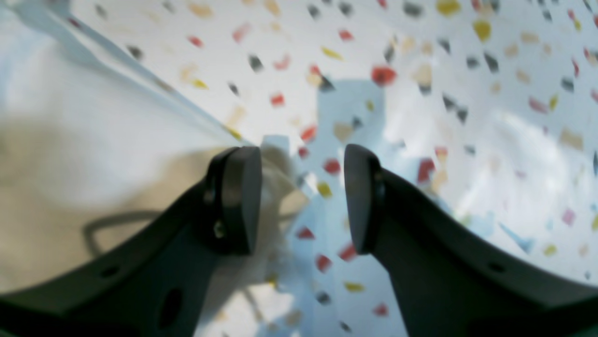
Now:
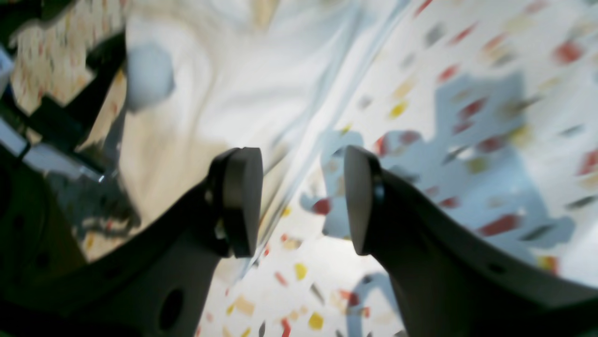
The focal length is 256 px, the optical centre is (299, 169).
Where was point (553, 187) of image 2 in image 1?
hidden
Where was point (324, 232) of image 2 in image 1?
hidden
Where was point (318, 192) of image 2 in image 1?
hidden
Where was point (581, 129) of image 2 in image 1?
[401, 148]
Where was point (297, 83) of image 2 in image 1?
[109, 124]
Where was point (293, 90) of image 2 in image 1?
[104, 134]
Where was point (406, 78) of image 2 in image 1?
[238, 111]
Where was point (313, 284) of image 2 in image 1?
out of view
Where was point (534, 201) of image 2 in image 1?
hidden
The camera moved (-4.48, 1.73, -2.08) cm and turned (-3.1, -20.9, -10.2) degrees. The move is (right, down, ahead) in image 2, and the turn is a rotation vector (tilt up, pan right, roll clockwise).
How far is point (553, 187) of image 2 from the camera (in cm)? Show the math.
Match in image 1: hidden, so can't triangulate
Estimated depth ≈ 14.2 cm
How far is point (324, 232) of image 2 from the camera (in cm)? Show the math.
Match in image 1: hidden, so can't triangulate
Estimated depth ≈ 18.8 cm
